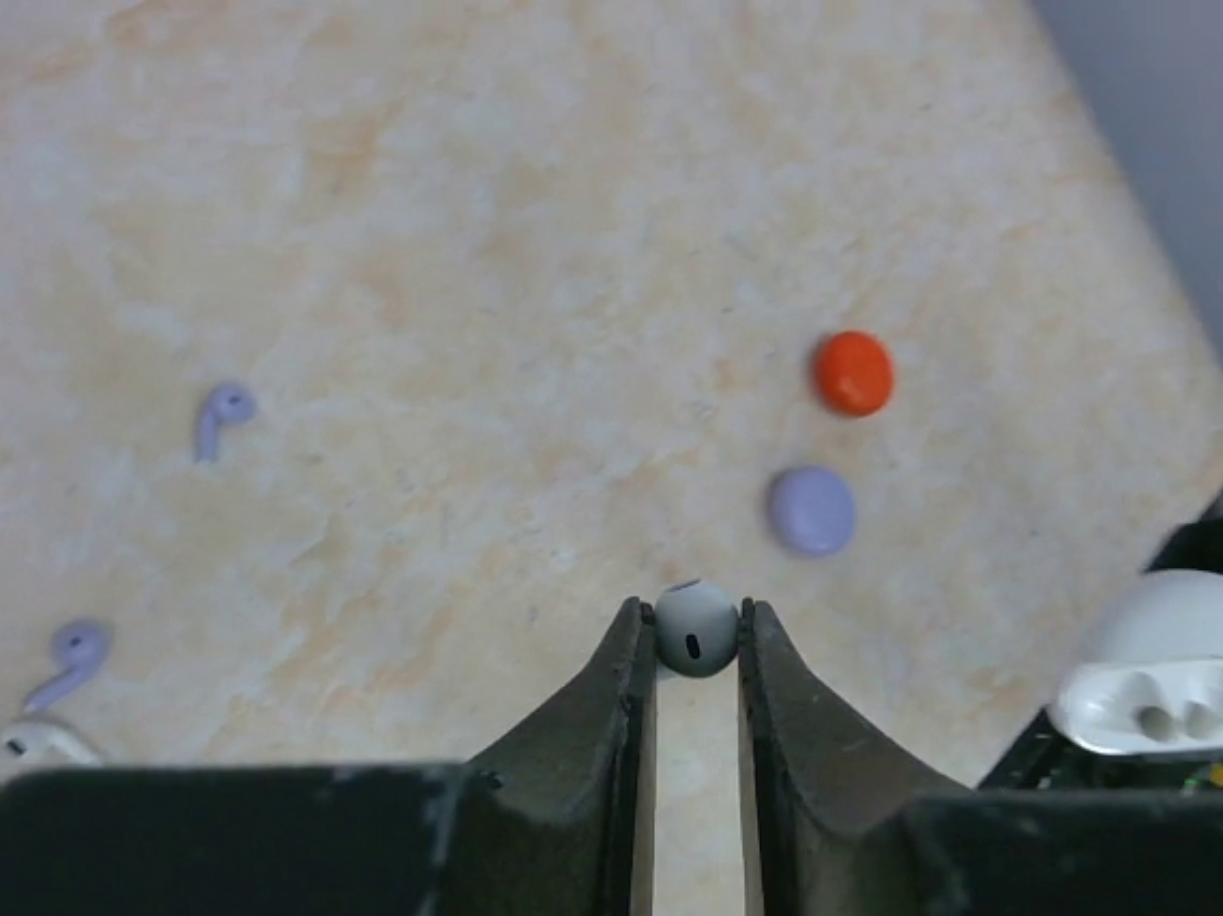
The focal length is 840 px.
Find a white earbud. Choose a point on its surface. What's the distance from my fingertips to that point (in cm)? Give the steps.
Where the fingertips would meet: pixel (702, 624), depth ≈ 14.9 cm
White earbud: pixel (696, 625), depth ≈ 13.8 cm
Ahead = object depth - fingertip depth = 13.8 - 14.9 = -1.1 cm
Right of the fingertips ≈ -0.1 cm
Down from the fingertips ≈ -0.1 cm
Straight-line distance = √(ahead² + right² + down²) = √((-1.1)² + (-0.1)² + (-0.1)²) = 1.1 cm
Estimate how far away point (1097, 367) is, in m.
0.599
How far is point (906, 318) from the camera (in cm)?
51.9
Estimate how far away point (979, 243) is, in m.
0.562
